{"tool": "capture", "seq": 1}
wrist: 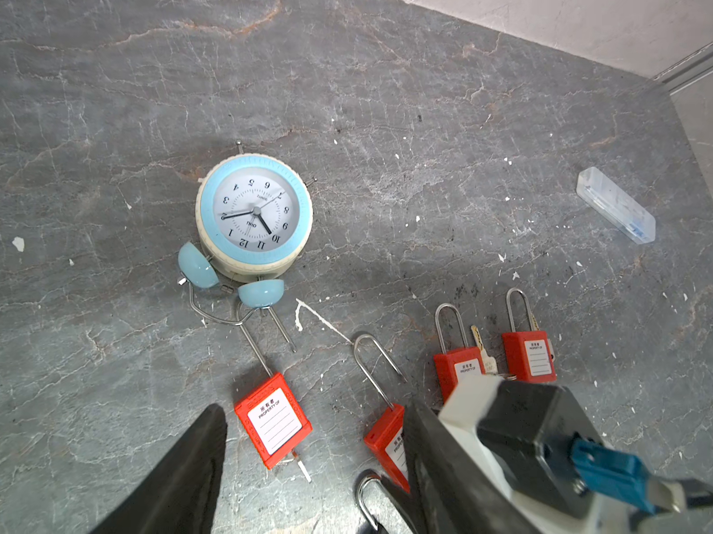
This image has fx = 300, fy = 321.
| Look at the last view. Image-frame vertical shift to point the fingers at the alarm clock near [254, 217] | up |
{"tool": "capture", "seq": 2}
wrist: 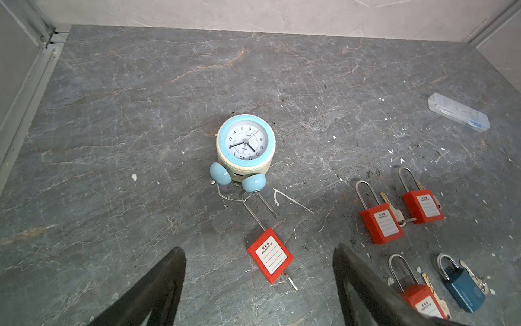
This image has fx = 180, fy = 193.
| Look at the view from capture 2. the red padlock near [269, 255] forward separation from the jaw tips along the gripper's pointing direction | 9 centimetres |
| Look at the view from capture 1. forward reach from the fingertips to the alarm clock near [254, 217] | 14 centimetres |
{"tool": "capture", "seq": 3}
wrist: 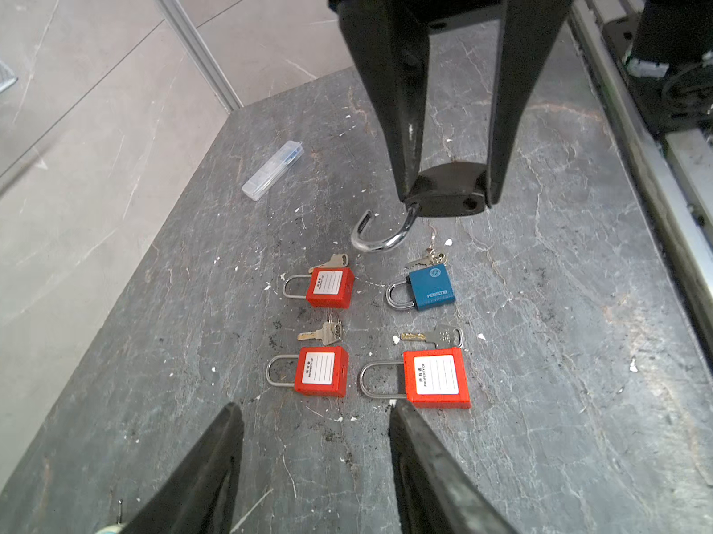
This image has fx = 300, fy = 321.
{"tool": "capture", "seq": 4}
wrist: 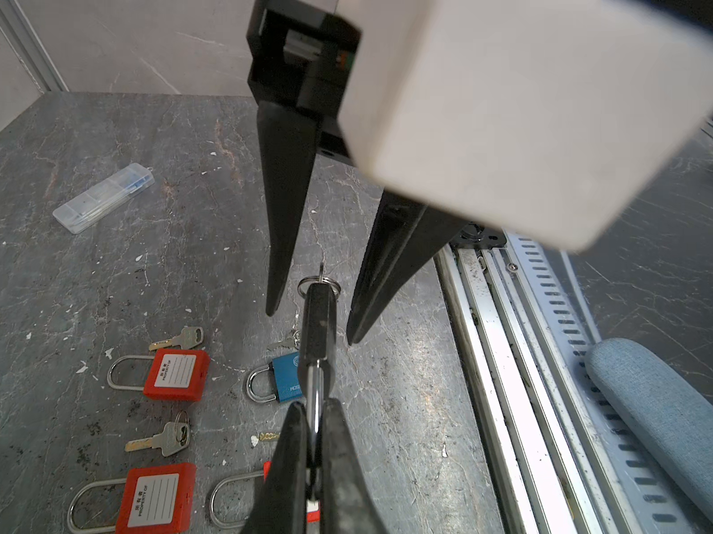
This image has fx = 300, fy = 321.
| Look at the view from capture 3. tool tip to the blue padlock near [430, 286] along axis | 18 centimetres |
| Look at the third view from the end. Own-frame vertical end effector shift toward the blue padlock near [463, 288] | down |
